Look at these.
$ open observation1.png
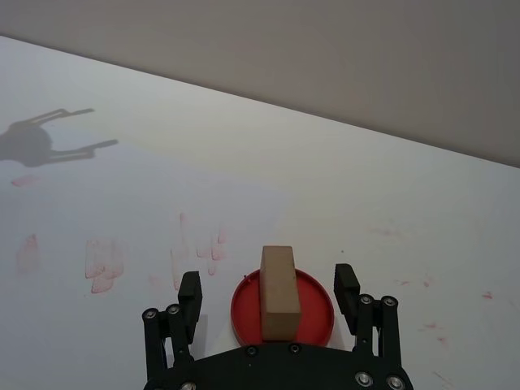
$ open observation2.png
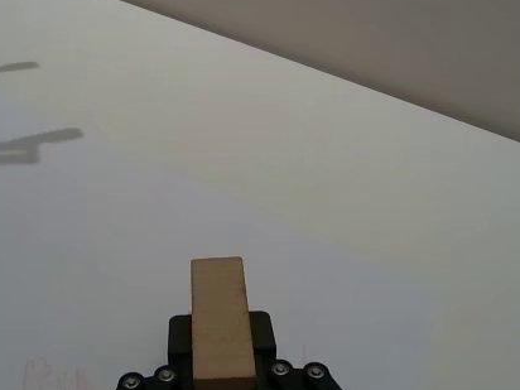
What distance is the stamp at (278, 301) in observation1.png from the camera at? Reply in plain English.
The photo places the stamp at (278, 301) in observation1.png at a depth of 0.163 m.

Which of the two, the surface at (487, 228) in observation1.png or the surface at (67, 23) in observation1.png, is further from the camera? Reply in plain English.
Checking the surface at (487, 228) in observation1.png against the surface at (67, 23) in observation1.png, the farther from the camera turns out to be the surface at (67, 23) in observation1.png.

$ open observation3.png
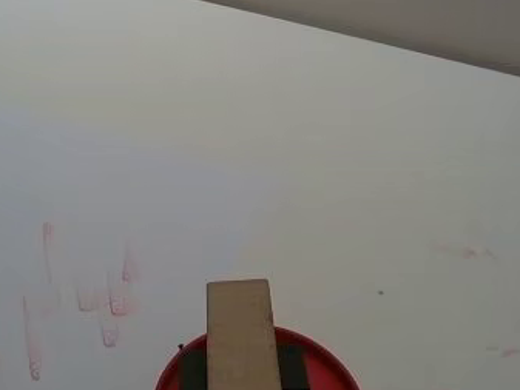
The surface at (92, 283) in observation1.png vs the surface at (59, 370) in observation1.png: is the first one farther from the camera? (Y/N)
Y.

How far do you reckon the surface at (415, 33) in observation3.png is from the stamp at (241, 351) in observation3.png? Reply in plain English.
From the surface at (415, 33) in observation3.png to the stamp at (241, 351) in observation3.png it is 0.315 m.

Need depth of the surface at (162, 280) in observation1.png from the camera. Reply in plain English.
In camera coordinates, the surface at (162, 280) in observation1.png has a depth of 0.222 m.

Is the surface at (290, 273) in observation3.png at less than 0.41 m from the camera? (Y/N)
Y.

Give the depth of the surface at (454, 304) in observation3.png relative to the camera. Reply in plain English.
The surface at (454, 304) in observation3.png is at a depth of 0.238 m.

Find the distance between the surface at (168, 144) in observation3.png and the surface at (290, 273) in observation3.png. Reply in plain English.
Between the surface at (168, 144) in observation3.png and the surface at (290, 273) in observation3.png, the distance is 0.095 m.

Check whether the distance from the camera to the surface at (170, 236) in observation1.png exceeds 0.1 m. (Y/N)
Y.

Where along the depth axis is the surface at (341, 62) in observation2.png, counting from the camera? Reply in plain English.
The distance between the camera and the surface at (341, 62) in observation2.png comes out to 0.387 m.

